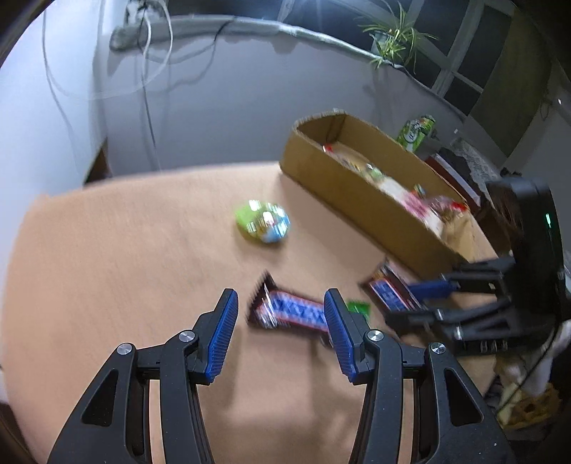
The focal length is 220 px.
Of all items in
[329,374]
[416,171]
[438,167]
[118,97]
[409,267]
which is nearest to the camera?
[329,374]

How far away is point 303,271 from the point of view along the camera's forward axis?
0.634 ft

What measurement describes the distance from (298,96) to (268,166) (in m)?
0.447

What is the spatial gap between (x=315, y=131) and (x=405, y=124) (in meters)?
0.768

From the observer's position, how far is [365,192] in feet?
0.667

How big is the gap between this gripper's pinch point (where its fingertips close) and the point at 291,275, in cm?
5.8

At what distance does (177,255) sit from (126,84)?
0.538 metres

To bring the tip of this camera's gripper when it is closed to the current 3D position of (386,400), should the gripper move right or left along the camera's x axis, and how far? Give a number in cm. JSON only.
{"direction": "right", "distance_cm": 3.0}

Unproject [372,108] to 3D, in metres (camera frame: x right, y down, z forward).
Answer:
(0.334, -0.473, 0.658)

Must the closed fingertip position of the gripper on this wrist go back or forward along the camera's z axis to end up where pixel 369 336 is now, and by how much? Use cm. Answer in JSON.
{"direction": "back", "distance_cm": 5.7}

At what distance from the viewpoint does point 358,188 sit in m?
0.206

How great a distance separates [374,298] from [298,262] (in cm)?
7.9

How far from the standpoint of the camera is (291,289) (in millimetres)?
180

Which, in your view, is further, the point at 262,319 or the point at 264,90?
the point at 264,90

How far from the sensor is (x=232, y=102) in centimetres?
52.1

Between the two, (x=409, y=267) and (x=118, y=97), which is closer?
(x=409, y=267)

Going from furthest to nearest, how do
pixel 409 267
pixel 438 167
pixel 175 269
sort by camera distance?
1. pixel 438 167
2. pixel 409 267
3. pixel 175 269

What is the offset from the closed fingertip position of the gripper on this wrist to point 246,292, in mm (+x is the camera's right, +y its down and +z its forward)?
(-27, 9, 39)

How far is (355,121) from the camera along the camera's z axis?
0.313m

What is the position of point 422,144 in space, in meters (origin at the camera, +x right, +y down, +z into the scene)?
(0.595, -0.392, 0.730)

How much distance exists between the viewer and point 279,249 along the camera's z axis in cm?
20.1

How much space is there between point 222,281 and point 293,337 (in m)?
0.071

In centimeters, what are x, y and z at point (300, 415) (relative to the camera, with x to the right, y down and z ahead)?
(1.3, 12.8, 11.9)

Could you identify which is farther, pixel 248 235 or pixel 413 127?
pixel 413 127

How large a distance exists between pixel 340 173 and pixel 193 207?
15.0 cm

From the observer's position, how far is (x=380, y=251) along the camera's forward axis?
0.232m

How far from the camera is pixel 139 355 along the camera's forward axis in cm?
6.5
